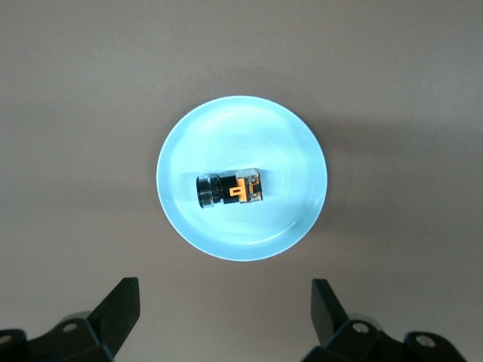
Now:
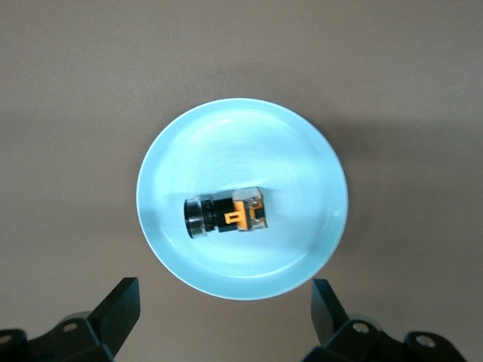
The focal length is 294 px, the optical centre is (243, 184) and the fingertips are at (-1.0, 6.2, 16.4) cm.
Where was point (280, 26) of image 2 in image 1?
[278, 38]
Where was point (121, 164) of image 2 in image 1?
[143, 147]
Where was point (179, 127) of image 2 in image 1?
[193, 118]
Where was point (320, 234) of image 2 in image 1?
[304, 209]
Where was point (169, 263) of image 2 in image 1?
[182, 230]
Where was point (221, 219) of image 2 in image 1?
[226, 193]
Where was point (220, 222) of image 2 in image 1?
[225, 195]
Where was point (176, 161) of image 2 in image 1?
[190, 145]
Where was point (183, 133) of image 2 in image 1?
[195, 122]
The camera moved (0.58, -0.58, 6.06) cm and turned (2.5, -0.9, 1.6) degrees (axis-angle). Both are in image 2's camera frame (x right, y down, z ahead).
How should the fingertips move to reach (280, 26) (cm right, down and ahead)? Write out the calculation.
Same point in image 1: (278, 38)
Lens distortion: small
Corrected for the turn = (278, 38) rotated by (-2.5, 0.9, -1.6) degrees = (278, 52)
Shift in y = 52 - 26 = 26 px
Pixels from centre = 52 - 184 = -132 px
Depth = (focal length * move down - pixels from centre * move ahead) / shift = (294 * (-0.58) - (-132) * 6.06) / 26 = (-170.52 - (-799.92)) / 26 = 629.4 / 26 = 24.2 cm
Right of the camera = (x - centre x) * depth / focal length = (280 - 243) * 24.2 / 294 = 3.0 cm
Down from the camera = (y - centre y) * depth / focal length = (26 - 184) * 24.2 / 294 = -13.0 cm
Offset = (right, down, depth) - fingertips = (3.0, -13.0, 24.2) - (-1.0, 6.2, 16.4) = (4.0, -19.2, 7.8) cm
Is that point where the fingertips would close? no
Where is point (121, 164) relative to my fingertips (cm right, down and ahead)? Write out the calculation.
Same point in image 1: (143, 147)
Lens distortion: small
Corrected for the turn = (143, 147) rotated by (-2.5, 0.9, -1.6) degrees = (148, 163)
Shift in x = 148 - 121 = 27 px
Pixels from centre = 148 - 243 = -95 px
Depth = (focal length * move right - pixels from centre * move ahead) / shift = (294 * 0.58 - (-95) * 6.06) / 27 = (170.52 - (-575.7)) / 27 = 746.22 / 27 = 27.6 cm
Right of the camera ≈ -11.7 cm
Down from the camera ≈ -1.9 cm
Offset = (right, down, depth) - fingertips = (-11.7, -1.9, 27.6) - (-1.0, 6.2, 16.4) = (-10.7, -8.1, 11.2) cm
Is that point where the fingertips would close? no
